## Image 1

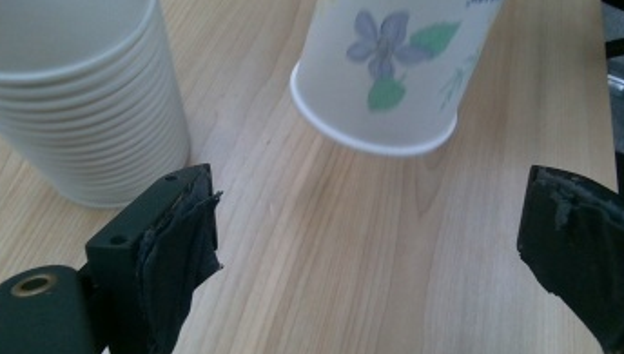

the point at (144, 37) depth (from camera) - 0.13 m
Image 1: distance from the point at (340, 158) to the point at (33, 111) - 0.14 m
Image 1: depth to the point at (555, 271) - 0.07 m
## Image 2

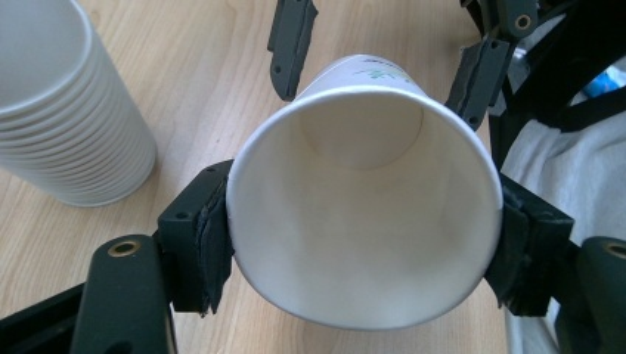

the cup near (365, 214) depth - 0.11 m
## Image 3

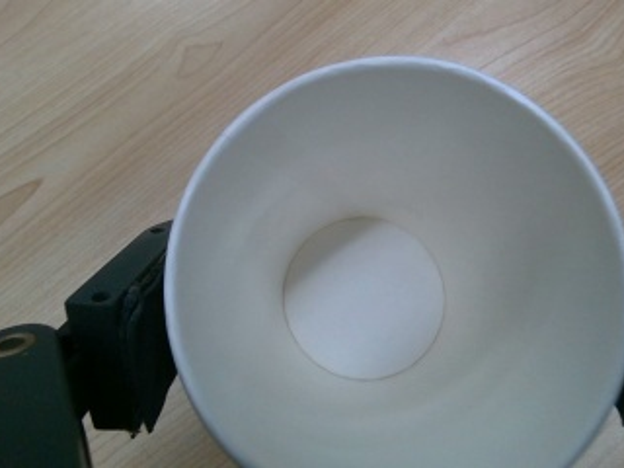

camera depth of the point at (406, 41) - 0.16 m
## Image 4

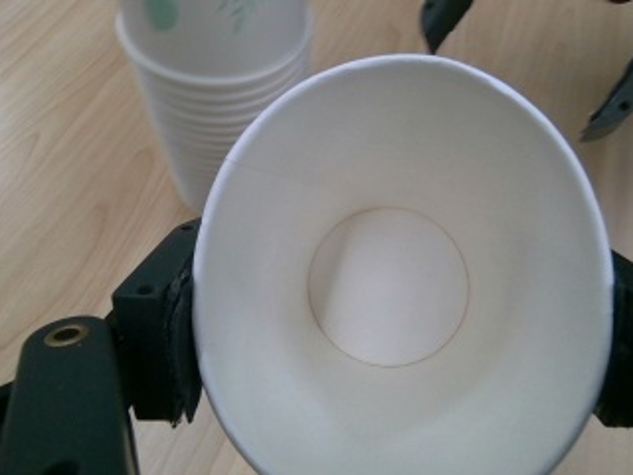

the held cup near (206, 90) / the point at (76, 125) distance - 0.15 m
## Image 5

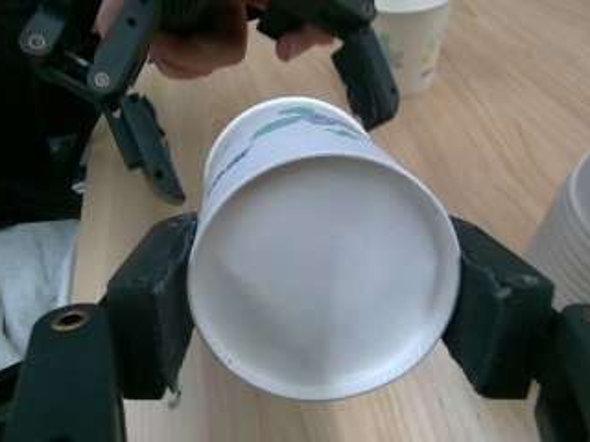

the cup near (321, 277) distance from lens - 0.08 m
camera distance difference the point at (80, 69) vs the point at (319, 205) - 0.11 m
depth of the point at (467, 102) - 0.33 m
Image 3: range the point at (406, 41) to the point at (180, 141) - 0.09 m
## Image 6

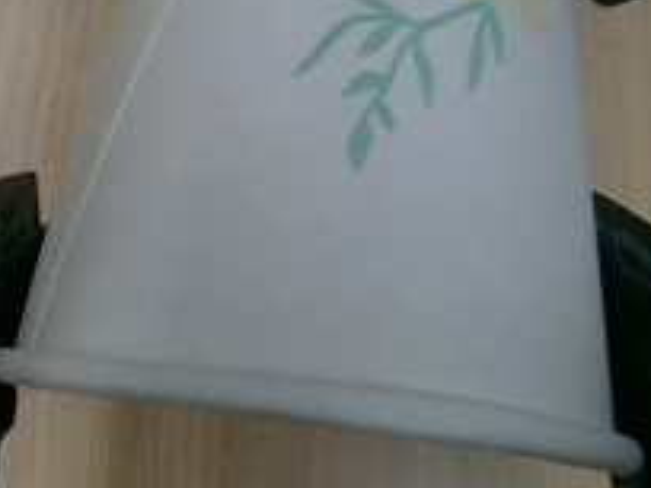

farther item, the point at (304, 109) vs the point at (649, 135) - The point at (649, 135)
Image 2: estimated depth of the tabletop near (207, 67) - 0.26 m
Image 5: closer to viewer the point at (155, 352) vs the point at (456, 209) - The point at (155, 352)
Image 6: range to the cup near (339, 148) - 0.05 m
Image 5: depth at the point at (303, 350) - 0.08 m
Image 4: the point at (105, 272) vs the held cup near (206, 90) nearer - The held cup near (206, 90)
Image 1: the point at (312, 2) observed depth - 0.28 m
